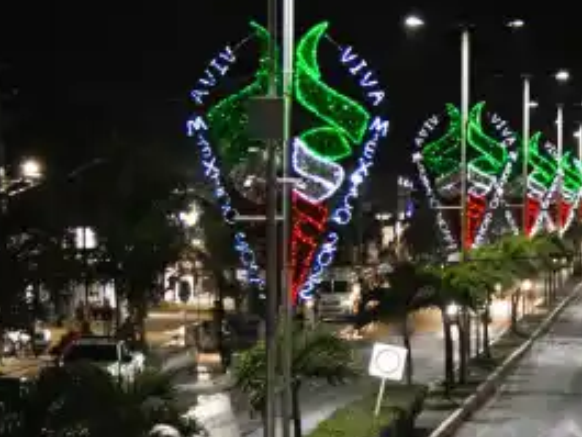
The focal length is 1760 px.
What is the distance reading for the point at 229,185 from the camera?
105 ft

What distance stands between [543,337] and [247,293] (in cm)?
1157

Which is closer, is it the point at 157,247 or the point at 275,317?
the point at 275,317

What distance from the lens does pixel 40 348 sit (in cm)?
5357

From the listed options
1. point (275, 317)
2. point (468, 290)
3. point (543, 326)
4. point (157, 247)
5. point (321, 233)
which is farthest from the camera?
point (543, 326)

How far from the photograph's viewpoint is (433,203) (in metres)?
59.2

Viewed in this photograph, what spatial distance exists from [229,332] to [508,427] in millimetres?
18037

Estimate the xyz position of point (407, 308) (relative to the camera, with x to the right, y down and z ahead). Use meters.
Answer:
(2.75, 2.13, 41.58)

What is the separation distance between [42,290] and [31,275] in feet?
15.2

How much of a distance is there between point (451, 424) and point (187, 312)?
39799mm

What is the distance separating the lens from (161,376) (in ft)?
53.3

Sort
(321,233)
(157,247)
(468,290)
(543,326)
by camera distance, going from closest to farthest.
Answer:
1. (321,233)
2. (468,290)
3. (157,247)
4. (543,326)

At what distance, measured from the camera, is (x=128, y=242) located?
53.5 meters

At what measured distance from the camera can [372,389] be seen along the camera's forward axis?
4530 cm

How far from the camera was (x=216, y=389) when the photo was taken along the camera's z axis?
46573 mm

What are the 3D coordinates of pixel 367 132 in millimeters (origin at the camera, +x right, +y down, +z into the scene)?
(1397, -1557, 31983)

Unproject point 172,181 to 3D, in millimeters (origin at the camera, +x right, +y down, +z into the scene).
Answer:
(-4135, -1312, 62079)

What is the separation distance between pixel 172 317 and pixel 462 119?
31.3 meters

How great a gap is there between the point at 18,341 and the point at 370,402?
71.0 feet

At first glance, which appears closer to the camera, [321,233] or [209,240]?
[321,233]

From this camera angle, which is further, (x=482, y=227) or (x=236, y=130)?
(x=482, y=227)

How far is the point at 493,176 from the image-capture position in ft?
200

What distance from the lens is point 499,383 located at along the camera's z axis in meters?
49.6
